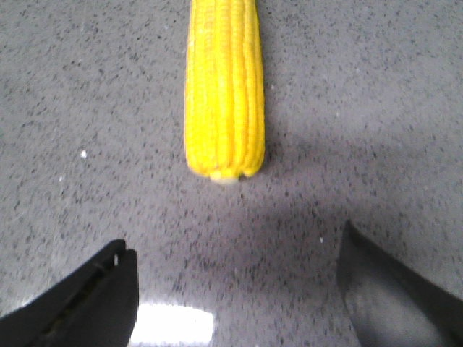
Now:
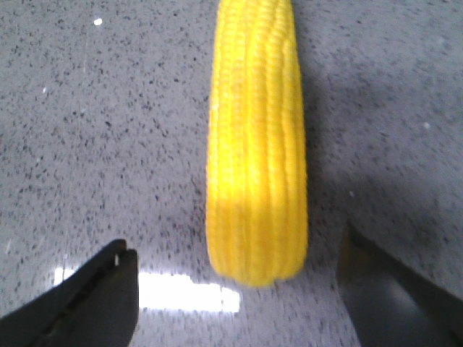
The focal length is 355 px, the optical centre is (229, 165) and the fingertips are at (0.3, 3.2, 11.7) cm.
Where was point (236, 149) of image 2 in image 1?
[208, 68]
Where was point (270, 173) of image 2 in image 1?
[234, 85]
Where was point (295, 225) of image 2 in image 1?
[254, 125]
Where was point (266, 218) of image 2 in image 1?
[232, 116]
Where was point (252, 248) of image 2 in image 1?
[221, 138]
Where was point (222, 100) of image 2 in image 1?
[197, 35]
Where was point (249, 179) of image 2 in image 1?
[218, 89]
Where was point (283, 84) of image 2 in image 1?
[244, 24]
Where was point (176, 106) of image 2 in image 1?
[159, 56]
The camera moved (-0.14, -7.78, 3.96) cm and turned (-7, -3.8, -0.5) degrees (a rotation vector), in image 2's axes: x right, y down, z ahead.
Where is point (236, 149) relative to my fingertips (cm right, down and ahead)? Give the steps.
In image 1: (208, 68)
Lens distortion: small
Without the rotation = (208, 68) rotated by (7, 3.8, 0.5) degrees = (232, 20)
Shift in y = 20 - 149 = -129 px
Pixels from centre = 20 - 165 = -145 px
Depth = (focal length · move down - pixels from centre · move ahead) / shift = (355 · (-7.78) - (-145) · 3.96) / (-129) = (-2761.9 - (-574.2)) / (-129) = -2187.7 / (-129) = 17.0 cm
Right of the camera = (x - centre x) · depth / focal length = (236 - 229) · 17.0 / 355 = 0.3 cm
Down from the camera = (y - centre y) · depth / focal length = (149 - 165) · 17.0 / 355 = -0.8 cm
From the fingertips = (right, down, depth) - fingertips = (0.3, -0.8, 17.0) - (0.3, 3.2, 11.7) = (0.0, -4.0, 5.3) cm
Is that point where the fingertips would close? no
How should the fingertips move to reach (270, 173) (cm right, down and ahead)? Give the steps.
In image 1: (234, 85)
Lens distortion: small
Without the rotation = (234, 85) rotated by (7, 3.8, 0.5) degrees = (259, 38)
Shift in y = 38 - 173 = -135 px
Pixels from centre = 38 - 165 = -127 px
Depth = (focal length · move down - pixels from centre · move ahead) / shift = (355 · (-7.78) - (-127) · 3.96) / (-135) = (-2761.9 - (-502.92)) / (-135) = -2258.98 / (-135) = 16.7 cm
Right of the camera = (x - centre x) · depth / focal length = (270 - 229) · 16.7 / 355 = 1.9 cm
Down from the camera = (y - centre y) · depth / focal length = (173 - 165) · 16.7 / 355 = 0.4 cm
From the fingertips = (right, down, depth) - fingertips = (1.9, 0.4, 16.7) - (0.3, 3.2, 11.7) = (1.6, -2.8, 5.0) cm
Is that point where the fingertips would close? no
